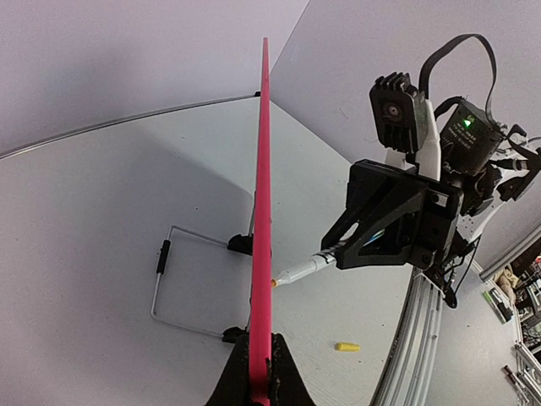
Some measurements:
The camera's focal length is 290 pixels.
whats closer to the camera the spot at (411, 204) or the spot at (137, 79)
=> the spot at (411, 204)
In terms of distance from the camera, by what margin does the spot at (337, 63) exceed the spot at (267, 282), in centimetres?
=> around 76.5 cm
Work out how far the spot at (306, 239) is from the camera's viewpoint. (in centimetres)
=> around 55.9 cm
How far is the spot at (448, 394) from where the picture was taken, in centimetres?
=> around 39.9 cm
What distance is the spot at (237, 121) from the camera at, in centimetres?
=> around 77.4 cm
